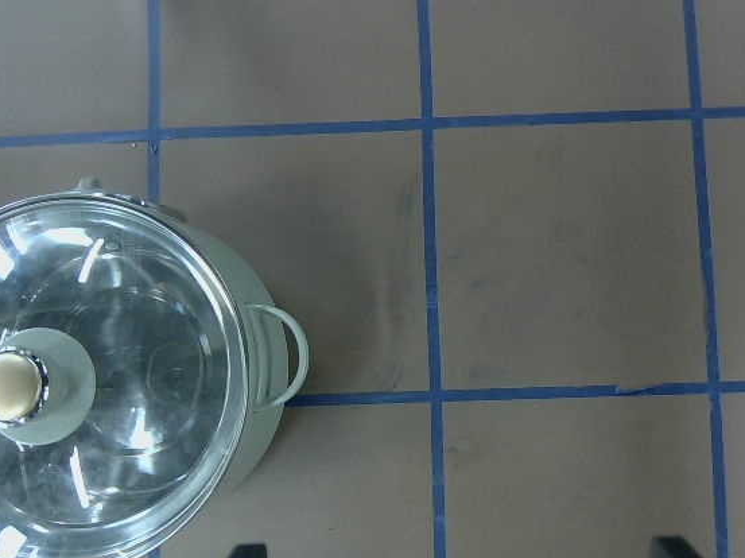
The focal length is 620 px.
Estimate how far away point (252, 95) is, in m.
0.55
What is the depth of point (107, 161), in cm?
54.5
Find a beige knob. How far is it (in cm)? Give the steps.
Position in the image: (7, 391)
Opposite edges: (7, 352), (7, 421)
Size in the image = 421 - 352 = 69 px
Real size ≈ 3.7 cm
Distance from the camera = focal length * real size / size in the image = 620 * 3.7 / 69 = 33.2 cm
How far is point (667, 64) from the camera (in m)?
0.54
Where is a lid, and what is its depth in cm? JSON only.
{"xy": [112, 374], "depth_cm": 46.1}
